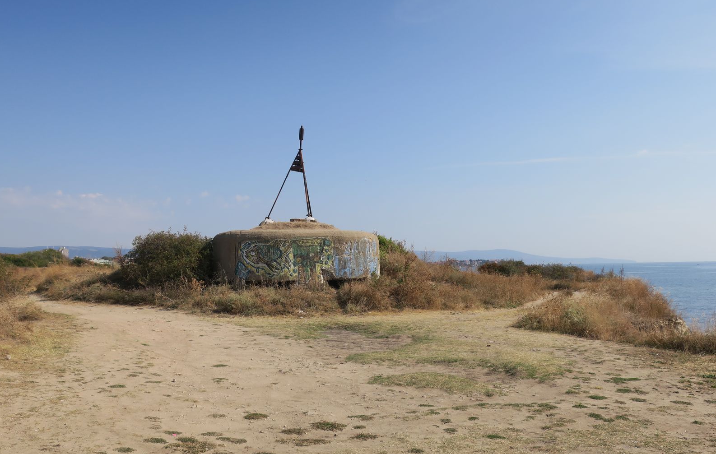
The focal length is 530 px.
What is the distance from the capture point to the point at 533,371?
7.56 m

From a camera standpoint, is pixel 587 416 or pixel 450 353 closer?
pixel 587 416

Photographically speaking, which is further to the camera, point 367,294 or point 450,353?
point 367,294

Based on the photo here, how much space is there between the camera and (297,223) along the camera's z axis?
18.3 metres

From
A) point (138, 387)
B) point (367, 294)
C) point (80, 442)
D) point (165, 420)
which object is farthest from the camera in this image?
point (367, 294)

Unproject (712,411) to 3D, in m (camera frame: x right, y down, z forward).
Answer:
(3.82, 2.00, 5.70)

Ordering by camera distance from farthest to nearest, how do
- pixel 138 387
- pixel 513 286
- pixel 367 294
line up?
pixel 513 286, pixel 367 294, pixel 138 387

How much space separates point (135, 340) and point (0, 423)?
5.03 meters

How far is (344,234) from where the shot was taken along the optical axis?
17.2 meters

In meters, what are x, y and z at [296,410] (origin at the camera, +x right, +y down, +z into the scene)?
(-0.70, 2.10, 6.07)

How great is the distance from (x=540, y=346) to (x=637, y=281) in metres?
16.1

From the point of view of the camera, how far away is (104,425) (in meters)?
5.14

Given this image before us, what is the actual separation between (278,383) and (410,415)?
2252 millimetres

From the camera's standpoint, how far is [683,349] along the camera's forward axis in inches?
358

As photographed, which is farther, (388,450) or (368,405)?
(368,405)

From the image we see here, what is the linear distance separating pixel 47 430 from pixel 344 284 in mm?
11864

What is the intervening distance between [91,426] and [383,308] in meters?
11.1

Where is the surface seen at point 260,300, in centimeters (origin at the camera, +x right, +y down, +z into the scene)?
(-270, 206, 1478)

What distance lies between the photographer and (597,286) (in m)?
23.2

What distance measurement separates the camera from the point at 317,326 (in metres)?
12.6

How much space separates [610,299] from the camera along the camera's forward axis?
1733 centimetres

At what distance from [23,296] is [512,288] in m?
15.5

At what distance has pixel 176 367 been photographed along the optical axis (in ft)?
26.5
